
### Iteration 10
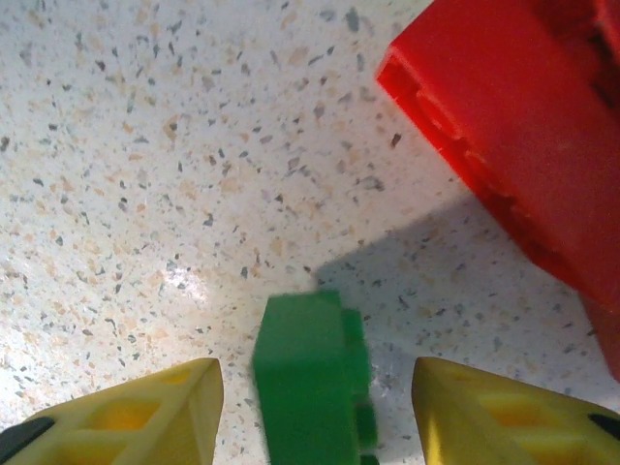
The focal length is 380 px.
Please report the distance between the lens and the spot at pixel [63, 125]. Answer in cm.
9.9

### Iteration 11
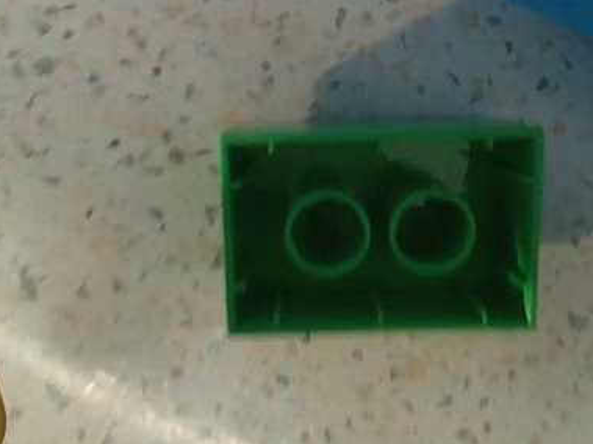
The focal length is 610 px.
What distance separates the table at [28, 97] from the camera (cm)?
11.1
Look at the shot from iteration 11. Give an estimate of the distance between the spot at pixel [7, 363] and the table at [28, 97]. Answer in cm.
5.3
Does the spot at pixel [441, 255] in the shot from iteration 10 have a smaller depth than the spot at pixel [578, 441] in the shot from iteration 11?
Yep.
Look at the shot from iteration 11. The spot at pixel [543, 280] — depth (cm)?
11.8
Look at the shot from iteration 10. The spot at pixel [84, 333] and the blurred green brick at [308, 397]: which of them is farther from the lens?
spot at pixel [84, 333]
